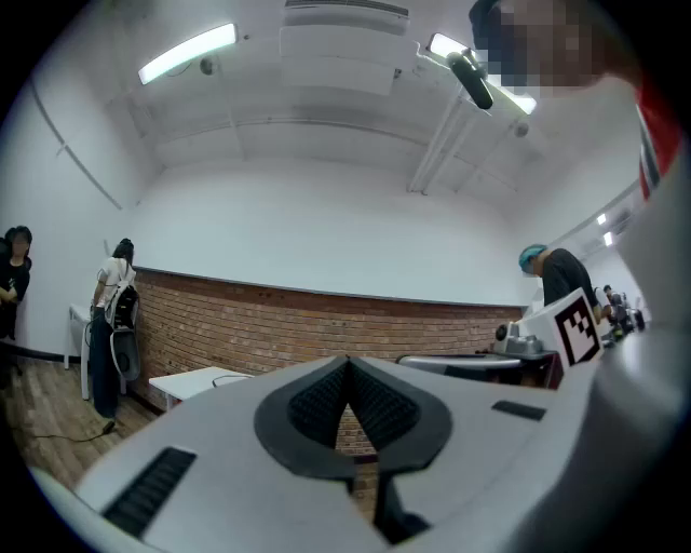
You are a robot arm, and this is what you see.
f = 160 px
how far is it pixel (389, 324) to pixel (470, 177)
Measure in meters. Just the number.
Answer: 2.45
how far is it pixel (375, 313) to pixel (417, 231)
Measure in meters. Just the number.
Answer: 1.01
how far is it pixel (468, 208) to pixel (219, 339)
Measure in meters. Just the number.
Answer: 3.44
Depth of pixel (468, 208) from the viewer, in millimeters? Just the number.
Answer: 2033
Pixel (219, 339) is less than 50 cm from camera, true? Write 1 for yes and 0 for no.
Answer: 0
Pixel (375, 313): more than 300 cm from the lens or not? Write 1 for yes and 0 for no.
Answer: 0
